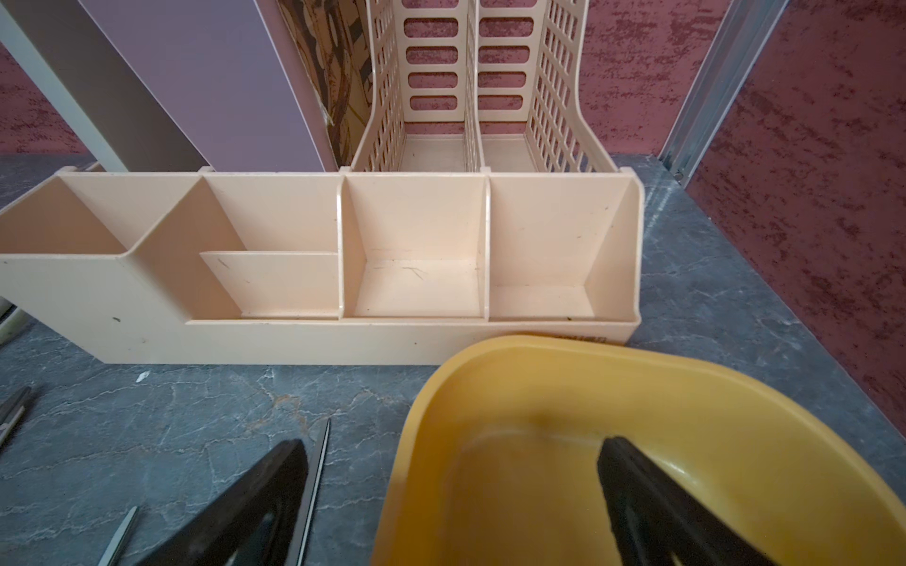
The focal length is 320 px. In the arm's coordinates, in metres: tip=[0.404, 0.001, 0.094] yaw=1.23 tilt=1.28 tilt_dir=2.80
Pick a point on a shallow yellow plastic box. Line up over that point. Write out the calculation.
Shallow yellow plastic box: pixel (495, 496)
Going straight down, the gripper lands at: (452, 527)
Offset right in the image ≈ 0.022 m
Offset up in the image ≈ 0.012 m
Image right, in the arm's axes = (cos(yaw), sin(yaw)) = (cos(1.23), sin(1.23)) = (0.334, 0.942)
Image up, in the arm's axes = (-sin(yaw), cos(yaw)) = (-0.942, 0.334)
Move = offset right * image right + offset up * image up = 0.022 * (0.334, 0.942) + 0.012 * (-0.942, 0.334) = (-0.004, 0.025) m
New position = tip + move = (0.404, 0.001) + (-0.004, 0.025) = (0.400, 0.026) m
Distance to move = sqrt((-0.004)^2 + 0.025^2) = 0.025 m
Lined up already (within 0.02 m)? 0.025 >= 0.02, so no
